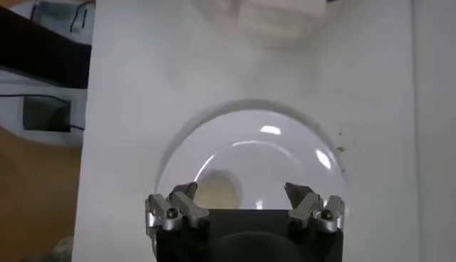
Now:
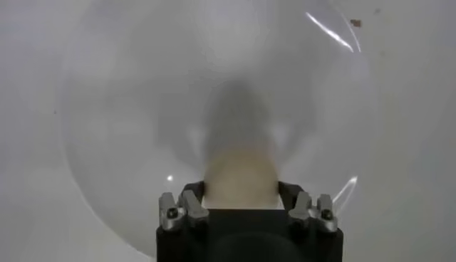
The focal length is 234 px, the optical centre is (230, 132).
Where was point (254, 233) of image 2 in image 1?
on the gripper
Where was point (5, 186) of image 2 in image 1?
[113, 240]
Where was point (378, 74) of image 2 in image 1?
[355, 183]
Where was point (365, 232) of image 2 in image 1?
out of view
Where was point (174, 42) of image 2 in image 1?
[225, 158]
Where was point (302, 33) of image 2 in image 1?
[305, 157]
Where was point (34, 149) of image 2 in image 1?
[133, 218]
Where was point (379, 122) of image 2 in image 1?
[354, 217]
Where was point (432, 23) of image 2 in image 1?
[393, 151]
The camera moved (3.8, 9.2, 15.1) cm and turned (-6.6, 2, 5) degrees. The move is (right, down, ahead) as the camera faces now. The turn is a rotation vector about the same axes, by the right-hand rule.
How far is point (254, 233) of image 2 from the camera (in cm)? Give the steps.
In image 1: it moves with the camera, so can't triangulate
Depth ≈ 14.0 cm
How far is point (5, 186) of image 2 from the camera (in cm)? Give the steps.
In image 1: (113, 240)
Lens distortion: small
Without the rotation = (113, 240) rotated by (6.6, -2, -5) degrees = (117, 220)
Shift in x = 117 − 5 = 112 px
Pixels from centre = 117 − 230 = -113 px
Depth = (focal length × move right − pixels from centre × move ahead) ÷ shift = (234 × 3.8 − (-113) × 15.1) ÷ 112 = (889.2 − (-1706.3)) ÷ 112 = 2595.5 ÷ 112 = 23.2 cm
